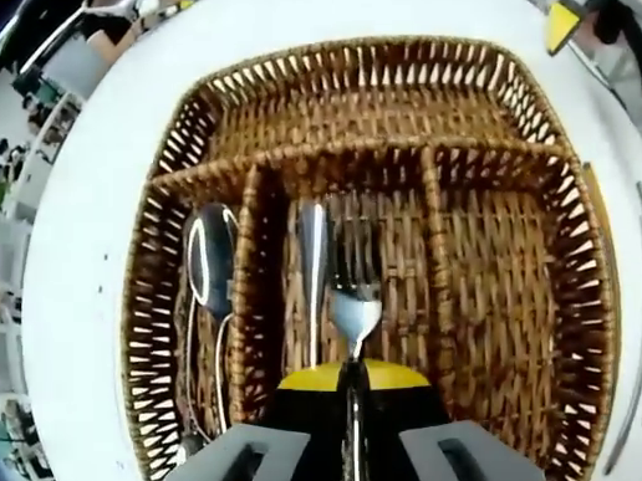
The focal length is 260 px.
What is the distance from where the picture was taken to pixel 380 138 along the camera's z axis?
10.7 centimetres

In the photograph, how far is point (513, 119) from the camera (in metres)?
0.137

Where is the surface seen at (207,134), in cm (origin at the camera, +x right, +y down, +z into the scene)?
(-9.4, -8.6, 18.9)

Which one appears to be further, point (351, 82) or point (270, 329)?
point (351, 82)

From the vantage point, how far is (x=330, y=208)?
147 millimetres

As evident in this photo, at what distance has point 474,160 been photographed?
0.351 ft

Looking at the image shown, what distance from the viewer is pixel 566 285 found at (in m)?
0.093

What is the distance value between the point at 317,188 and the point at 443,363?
106 mm

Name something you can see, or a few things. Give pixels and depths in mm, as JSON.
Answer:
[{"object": "wicker cutlery tray", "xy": [511, 280], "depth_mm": 113}, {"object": "fork", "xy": [355, 305], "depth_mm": 125}, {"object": "spoon", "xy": [210, 262], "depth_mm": 135}]

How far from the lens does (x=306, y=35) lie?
0.760 ft

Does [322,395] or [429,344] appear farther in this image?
[429,344]

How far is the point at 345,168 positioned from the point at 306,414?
106 mm

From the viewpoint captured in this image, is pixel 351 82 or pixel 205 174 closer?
pixel 205 174

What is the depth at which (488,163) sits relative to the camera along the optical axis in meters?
0.107

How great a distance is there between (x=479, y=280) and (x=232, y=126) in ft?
0.680

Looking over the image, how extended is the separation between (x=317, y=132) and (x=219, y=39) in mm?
304

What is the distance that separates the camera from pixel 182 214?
162 mm

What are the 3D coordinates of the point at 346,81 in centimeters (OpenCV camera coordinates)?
(1.7, -11.8, 16.9)
